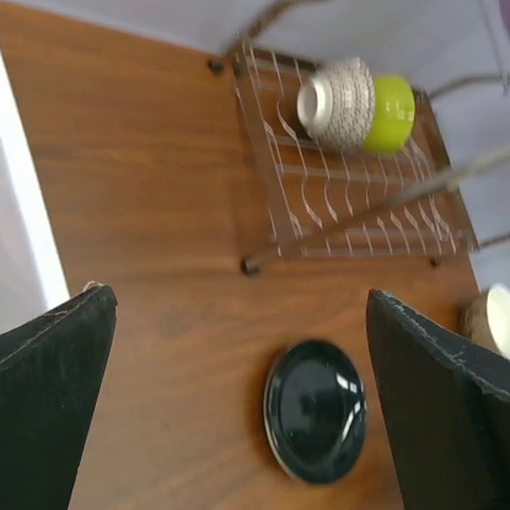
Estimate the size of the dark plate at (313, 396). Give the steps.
True size ≈ 14.3 cm
Opposite edges: (315, 341), (315, 482)
Apparent size = 482 − 341 = 141 px
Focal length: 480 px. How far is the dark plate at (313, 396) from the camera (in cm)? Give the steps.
Distance = focal length × true size ÷ apparent size = 480 × 14.3 ÷ 141 = 48.7 cm
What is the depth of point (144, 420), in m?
0.419
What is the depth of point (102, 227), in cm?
45.1
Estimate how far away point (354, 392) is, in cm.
55.5
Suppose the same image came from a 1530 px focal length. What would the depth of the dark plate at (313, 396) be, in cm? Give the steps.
Distance = focal length × true size ÷ apparent size = 1530 × 14.3 ÷ 141 = 155.2 cm
